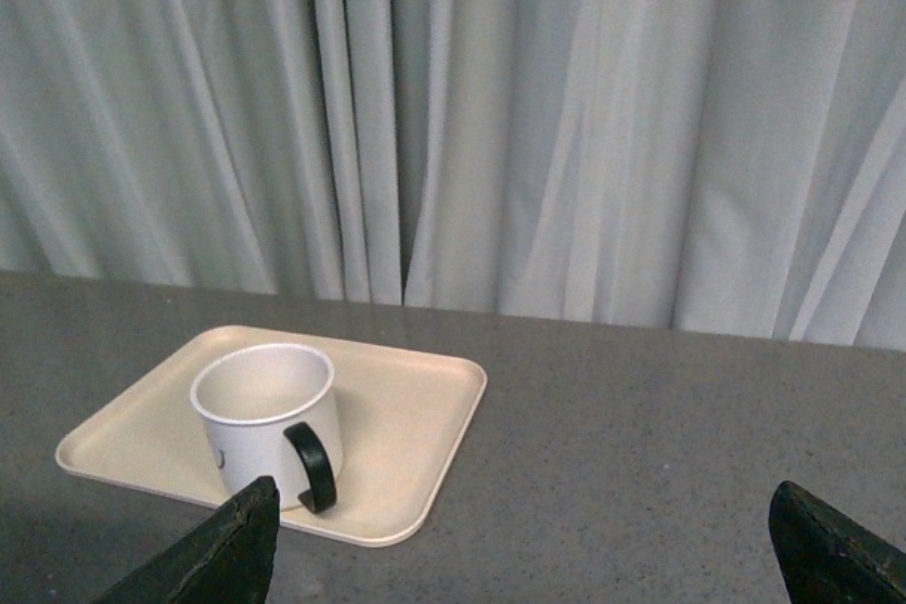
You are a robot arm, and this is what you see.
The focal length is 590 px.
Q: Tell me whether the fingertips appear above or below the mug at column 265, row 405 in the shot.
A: Below.
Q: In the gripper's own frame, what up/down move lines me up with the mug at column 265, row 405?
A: 7.2 inches down.
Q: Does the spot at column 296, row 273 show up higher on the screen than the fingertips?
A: Yes.
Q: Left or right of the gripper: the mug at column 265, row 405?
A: Left.
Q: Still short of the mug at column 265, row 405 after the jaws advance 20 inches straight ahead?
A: No.
